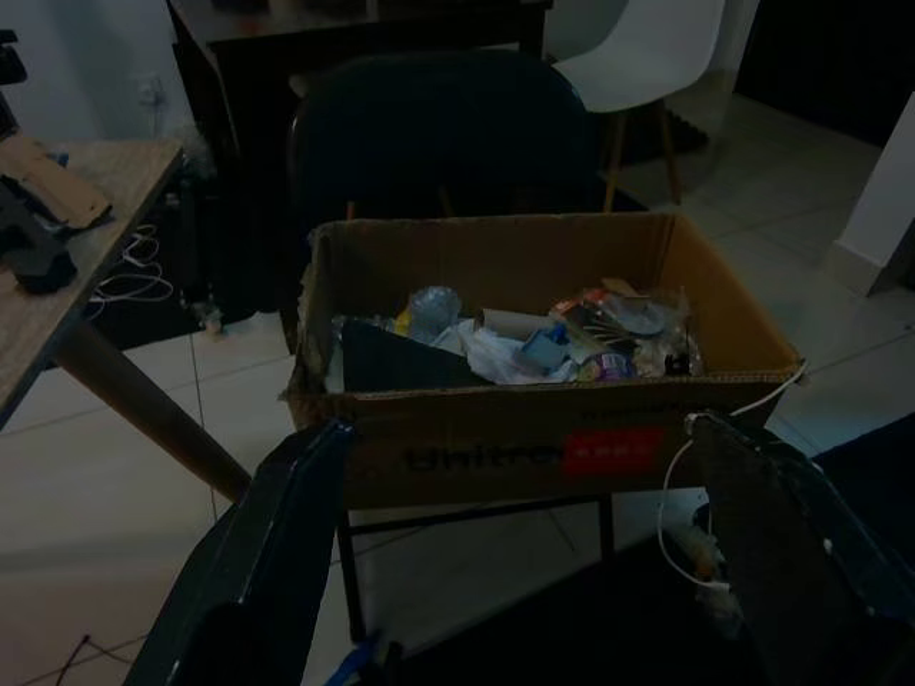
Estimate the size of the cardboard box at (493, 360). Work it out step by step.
Actual size ≈ 46.4 cm
Edge pixels: (297, 366), (795, 352)
Size in pixels = √((795 − 297)² + (366 − 352)²) = 498 px
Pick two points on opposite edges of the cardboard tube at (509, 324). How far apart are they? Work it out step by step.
Actual size ≈ 7.6 cm
Edge pixels: (478, 320), (538, 328)
Size in pixels = √((538 − 478)² + (328 − 320)²) = 61 px
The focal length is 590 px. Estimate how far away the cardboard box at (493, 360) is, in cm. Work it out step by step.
Distance = focal length × actual size ÷ size in pixels = 590 × 46.4 ÷ 498 = 55.0 cm
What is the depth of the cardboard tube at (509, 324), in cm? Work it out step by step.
Distance = focal length × actual size ÷ size in pixels = 590 × 7.6 ÷ 61 = 73.5 cm
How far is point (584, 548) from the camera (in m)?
0.977
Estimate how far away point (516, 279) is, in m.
0.790
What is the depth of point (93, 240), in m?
0.422
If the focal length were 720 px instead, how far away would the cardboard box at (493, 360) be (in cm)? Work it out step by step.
Distance = focal length × actual size ÷ size in pixels = 720 × 46.4 ÷ 498 = 67.1 cm
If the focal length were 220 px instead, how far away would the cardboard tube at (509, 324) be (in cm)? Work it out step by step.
Distance = focal length × actual size ÷ size in pixels = 220 × 7.6 ÷ 61 = 27.4 cm
